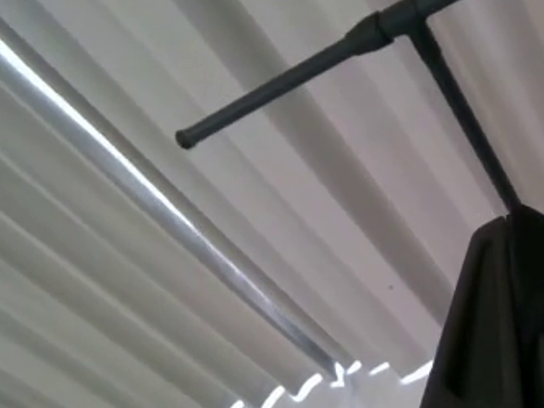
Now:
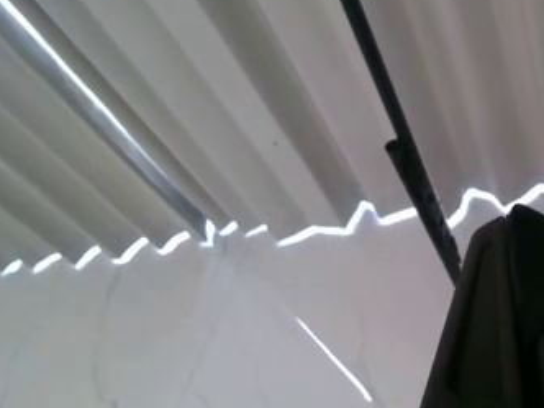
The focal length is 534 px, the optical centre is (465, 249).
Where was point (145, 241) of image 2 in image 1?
[281, 390]
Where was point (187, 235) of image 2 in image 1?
[319, 377]
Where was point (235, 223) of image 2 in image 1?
[359, 363]
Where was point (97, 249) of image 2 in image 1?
[240, 404]
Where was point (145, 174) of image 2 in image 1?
[278, 327]
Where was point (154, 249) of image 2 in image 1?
[290, 397]
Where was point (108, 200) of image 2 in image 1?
[248, 356]
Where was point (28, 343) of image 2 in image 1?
out of view
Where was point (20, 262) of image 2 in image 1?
out of view
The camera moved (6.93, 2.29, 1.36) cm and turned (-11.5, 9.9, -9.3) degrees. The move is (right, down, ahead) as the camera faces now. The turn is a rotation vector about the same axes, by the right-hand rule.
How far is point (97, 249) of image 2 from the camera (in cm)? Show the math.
Same point in image 1: (240, 404)
Lens distortion: too large to triangulate
Depth: about 191.3 cm
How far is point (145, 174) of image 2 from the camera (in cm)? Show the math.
Same point in image 1: (278, 327)
Lens distortion: too large to triangulate
Depth: about 164.2 cm
